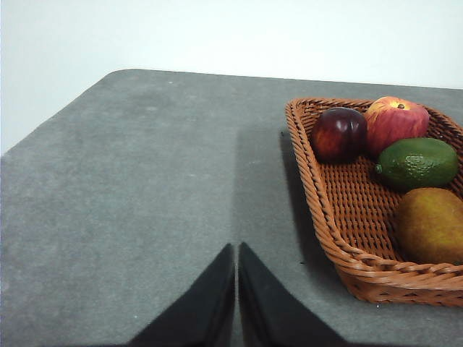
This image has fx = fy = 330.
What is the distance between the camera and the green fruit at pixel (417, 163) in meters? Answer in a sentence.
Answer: It's roughly 0.319 m from the lens.
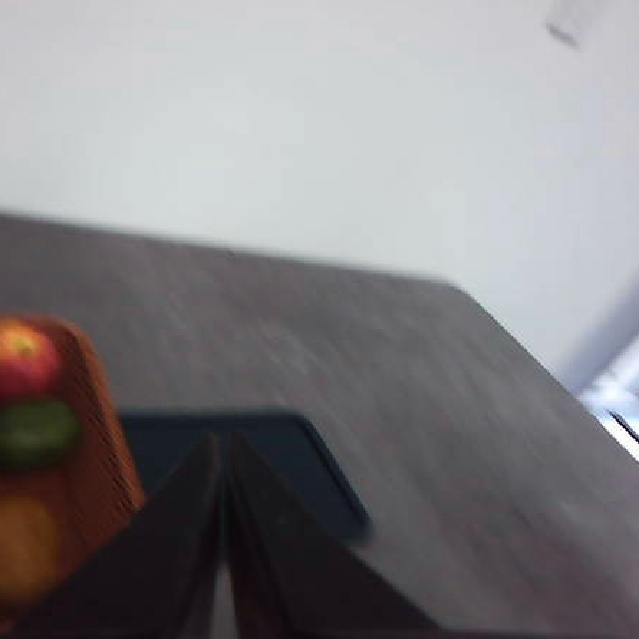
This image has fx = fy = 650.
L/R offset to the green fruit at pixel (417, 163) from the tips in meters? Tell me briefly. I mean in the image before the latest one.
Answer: Estimate: 0.174 m to the right.
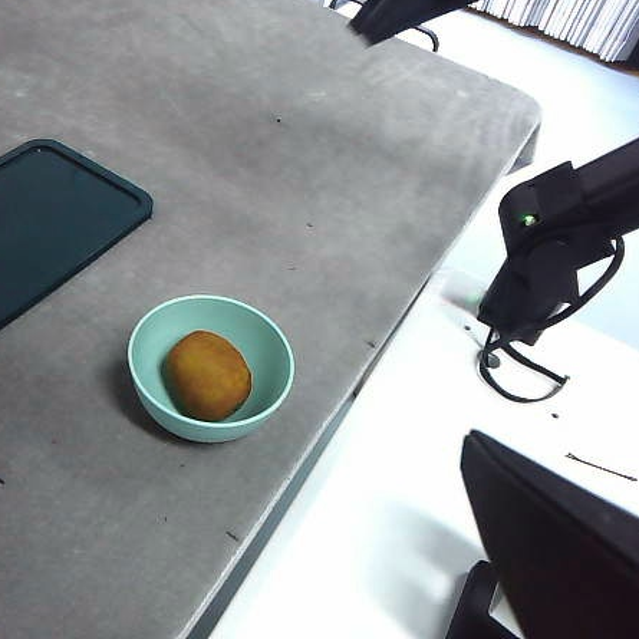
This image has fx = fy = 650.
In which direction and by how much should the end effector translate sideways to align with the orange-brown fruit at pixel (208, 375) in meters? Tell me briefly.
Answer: Just about 0.012 m to the left.
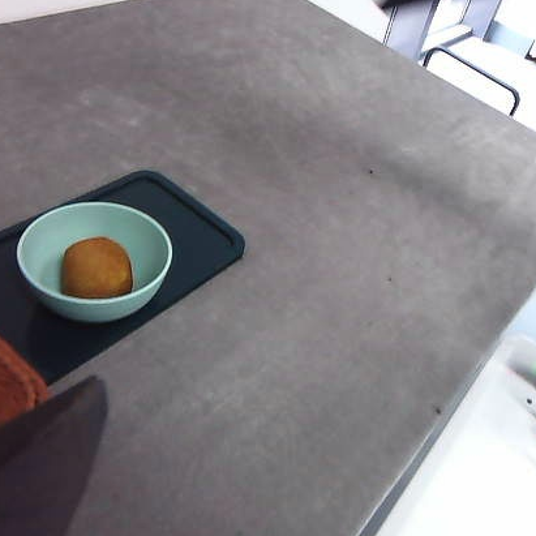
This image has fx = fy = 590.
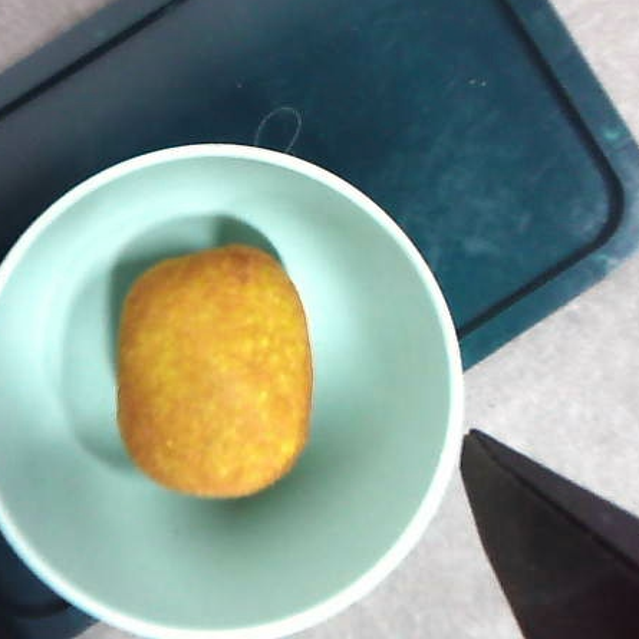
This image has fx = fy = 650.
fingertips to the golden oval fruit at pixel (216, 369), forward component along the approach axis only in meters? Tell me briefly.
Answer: Estimated 0.046 m.
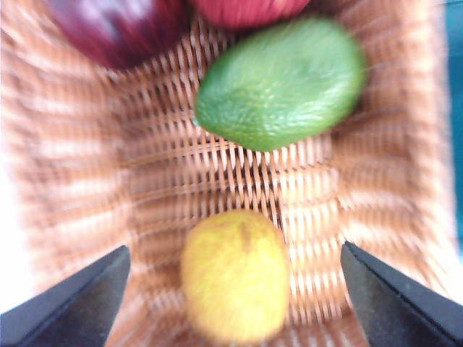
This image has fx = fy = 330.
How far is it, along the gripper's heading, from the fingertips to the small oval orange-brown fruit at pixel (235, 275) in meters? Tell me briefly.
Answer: 0.024 m forward.
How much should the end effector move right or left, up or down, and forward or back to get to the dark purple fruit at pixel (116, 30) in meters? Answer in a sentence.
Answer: Move 0.055 m to the left, 0.080 m up and 0.057 m forward.
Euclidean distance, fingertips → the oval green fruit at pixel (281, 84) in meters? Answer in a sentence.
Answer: Distance is 0.075 m.
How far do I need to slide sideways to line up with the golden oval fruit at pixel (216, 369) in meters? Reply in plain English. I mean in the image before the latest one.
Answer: Roughly 0.003 m to the left for the golden oval fruit at pixel (216, 369).
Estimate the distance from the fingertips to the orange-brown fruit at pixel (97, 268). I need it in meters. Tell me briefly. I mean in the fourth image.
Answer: approx 0.424 m
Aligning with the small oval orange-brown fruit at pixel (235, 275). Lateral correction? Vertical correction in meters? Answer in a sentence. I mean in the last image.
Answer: That's 0.002 m to the left and 0.029 m down.
